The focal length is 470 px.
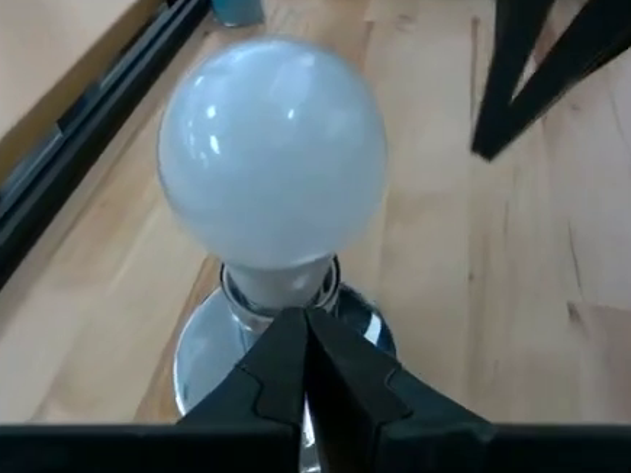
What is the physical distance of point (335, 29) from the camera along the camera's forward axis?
0.423 meters

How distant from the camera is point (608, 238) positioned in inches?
10.70

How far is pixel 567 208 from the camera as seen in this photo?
0.287m

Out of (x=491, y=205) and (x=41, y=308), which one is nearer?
(x=41, y=308)

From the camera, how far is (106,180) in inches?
11.60

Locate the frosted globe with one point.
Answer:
[274,151]

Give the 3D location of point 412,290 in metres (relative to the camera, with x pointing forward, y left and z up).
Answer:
(0.246, -0.049, -0.028)

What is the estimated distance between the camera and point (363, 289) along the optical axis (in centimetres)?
24.6

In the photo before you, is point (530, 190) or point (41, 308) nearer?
point (41, 308)

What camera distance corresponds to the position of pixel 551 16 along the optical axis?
1.376 feet

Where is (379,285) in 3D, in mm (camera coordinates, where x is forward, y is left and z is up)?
(248, -32, -25)

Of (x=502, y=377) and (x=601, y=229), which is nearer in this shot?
(x=502, y=377)

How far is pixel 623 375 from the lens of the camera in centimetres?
22.1

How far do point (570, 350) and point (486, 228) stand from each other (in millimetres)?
77

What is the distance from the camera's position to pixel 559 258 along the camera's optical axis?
26.2 centimetres

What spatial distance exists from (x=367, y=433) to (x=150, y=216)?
240 mm

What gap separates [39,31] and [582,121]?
456mm

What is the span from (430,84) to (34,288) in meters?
0.305
